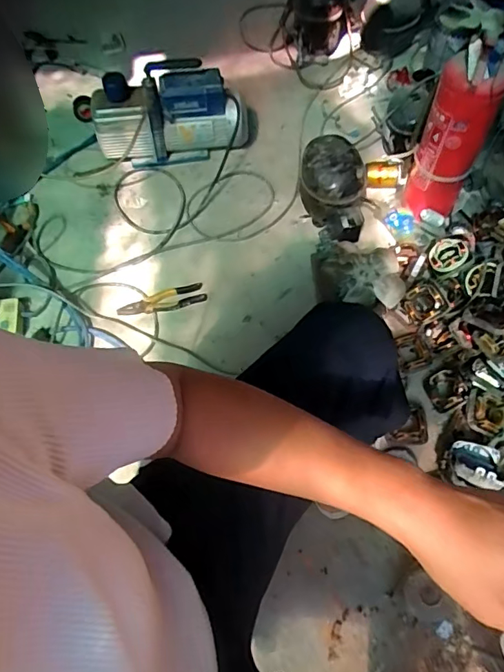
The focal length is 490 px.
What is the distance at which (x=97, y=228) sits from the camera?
121.3 centimetres

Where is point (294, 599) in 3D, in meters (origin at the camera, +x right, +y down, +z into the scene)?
(0.076, 0.472, 0.859)

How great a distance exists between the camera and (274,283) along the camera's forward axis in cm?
115.9

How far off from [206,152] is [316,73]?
18.13 inches

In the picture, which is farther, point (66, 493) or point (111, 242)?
point (111, 242)

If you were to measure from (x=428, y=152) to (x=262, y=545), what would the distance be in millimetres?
916

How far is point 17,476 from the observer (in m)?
0.216

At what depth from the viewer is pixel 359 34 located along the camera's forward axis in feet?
5.032

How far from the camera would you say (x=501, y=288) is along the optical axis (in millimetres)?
958

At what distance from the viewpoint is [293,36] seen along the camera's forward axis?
152.8cm

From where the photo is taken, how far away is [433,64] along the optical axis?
1.504 metres

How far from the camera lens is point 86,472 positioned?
280mm

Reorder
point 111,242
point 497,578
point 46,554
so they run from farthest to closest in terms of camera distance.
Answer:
point 111,242 > point 497,578 > point 46,554

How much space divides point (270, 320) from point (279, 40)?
0.982m

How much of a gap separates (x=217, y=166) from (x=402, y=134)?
481 millimetres

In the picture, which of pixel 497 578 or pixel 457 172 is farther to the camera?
pixel 457 172

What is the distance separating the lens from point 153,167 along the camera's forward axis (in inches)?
51.72

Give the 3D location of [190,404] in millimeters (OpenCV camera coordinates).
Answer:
(-46, 52, 367)

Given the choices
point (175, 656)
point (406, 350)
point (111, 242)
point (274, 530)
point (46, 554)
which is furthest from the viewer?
point (111, 242)

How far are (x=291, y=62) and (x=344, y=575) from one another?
1.490 metres

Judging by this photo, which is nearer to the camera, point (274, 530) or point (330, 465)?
point (330, 465)

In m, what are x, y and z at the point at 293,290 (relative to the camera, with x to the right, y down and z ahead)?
(0.098, -0.107, 1.155)

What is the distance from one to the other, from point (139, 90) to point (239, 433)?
1078 millimetres
